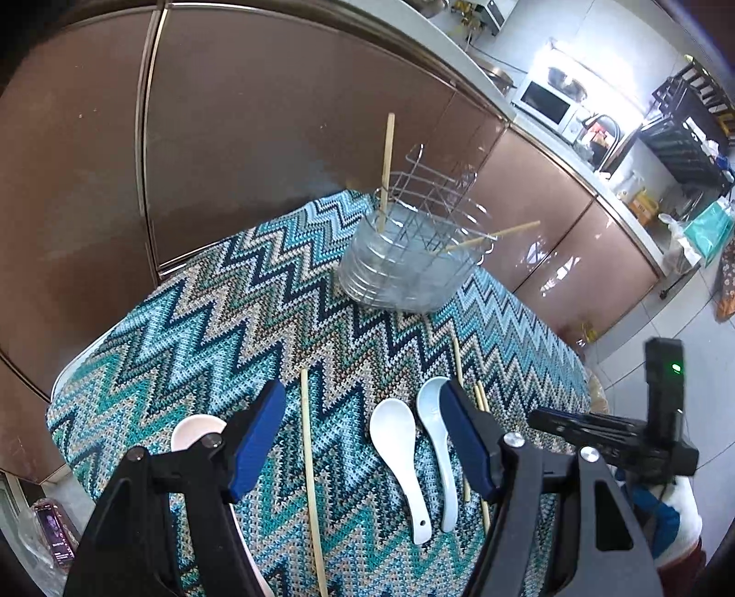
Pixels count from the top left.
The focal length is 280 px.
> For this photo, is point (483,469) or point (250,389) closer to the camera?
point (483,469)
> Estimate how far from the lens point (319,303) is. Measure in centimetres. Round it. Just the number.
29
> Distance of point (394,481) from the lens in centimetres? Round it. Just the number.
20
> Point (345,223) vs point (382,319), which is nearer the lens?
point (382,319)
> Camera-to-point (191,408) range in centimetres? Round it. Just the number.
18
